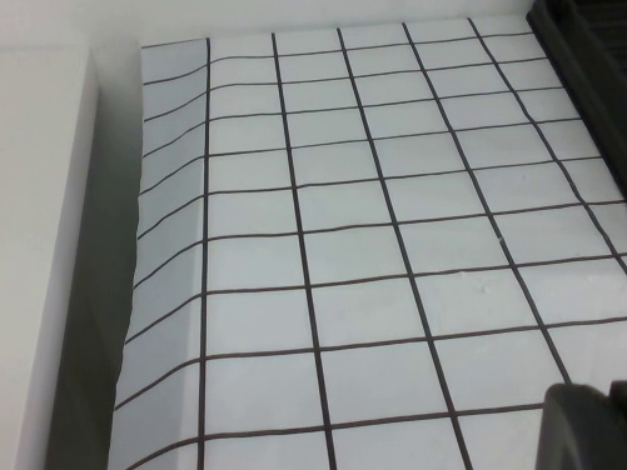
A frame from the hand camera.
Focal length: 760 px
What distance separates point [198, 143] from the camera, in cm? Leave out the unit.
42.7
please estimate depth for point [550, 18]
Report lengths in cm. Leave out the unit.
48.9
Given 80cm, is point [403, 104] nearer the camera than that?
yes
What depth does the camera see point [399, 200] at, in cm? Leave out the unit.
38.1
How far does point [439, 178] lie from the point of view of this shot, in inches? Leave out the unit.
15.5
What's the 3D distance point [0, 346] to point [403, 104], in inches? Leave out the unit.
10.2
